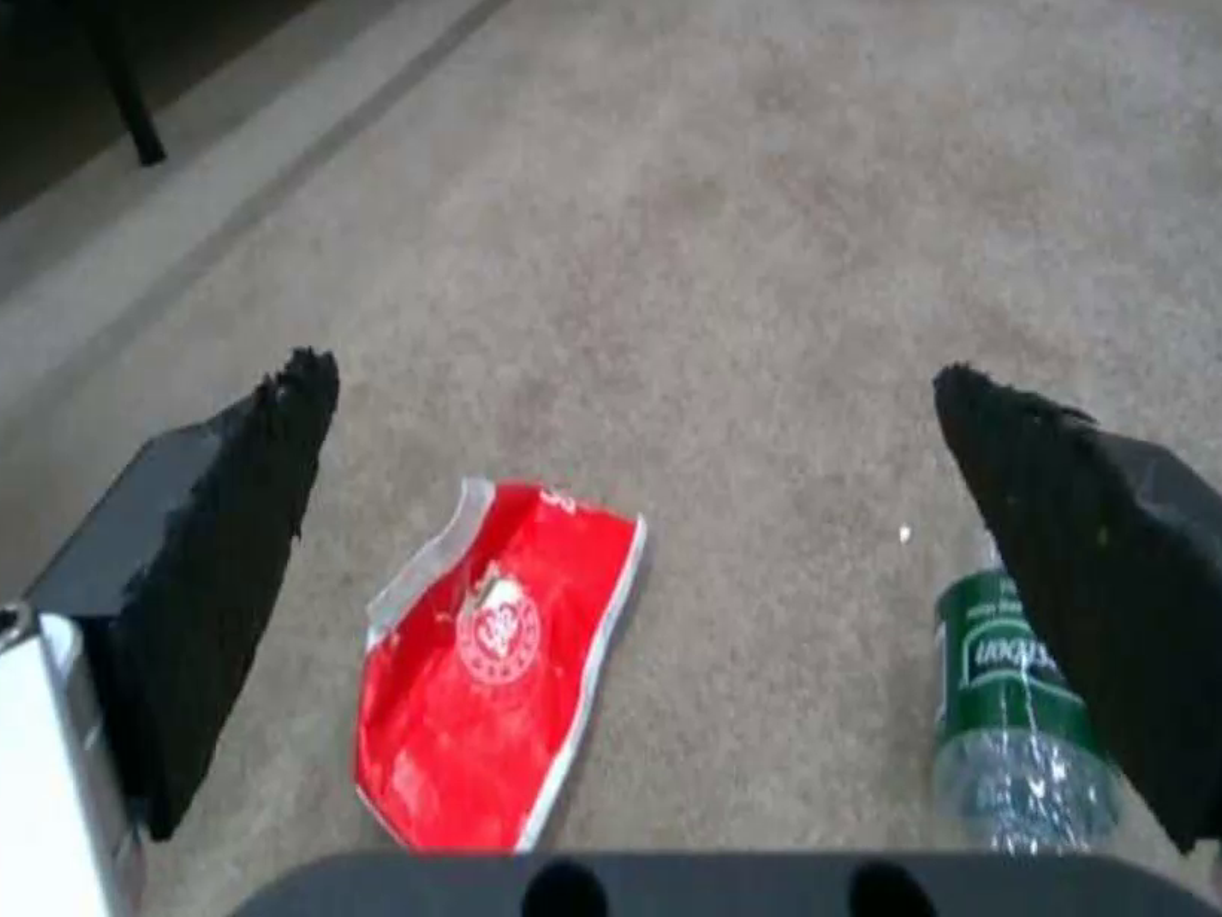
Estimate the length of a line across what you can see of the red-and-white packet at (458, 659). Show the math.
Actual size ≈ 10.0 cm
Edge pixels: (369, 630), (591, 704)
Apparent size = √((591 − 369)² + (704 − 630)²) = 234 px
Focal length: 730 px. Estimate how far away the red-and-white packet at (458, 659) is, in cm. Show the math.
Depth = focal length × actual size / apparent size = 730 × 10.0 / 234 = 31.2 cm
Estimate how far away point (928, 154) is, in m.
0.593
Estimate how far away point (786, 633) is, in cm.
34.8
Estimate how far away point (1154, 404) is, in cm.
40.2
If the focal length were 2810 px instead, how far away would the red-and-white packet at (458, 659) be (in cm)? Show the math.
Depth = focal length × actual size / apparent size = 2810 × 10.0 / 234 = 120.1 cm
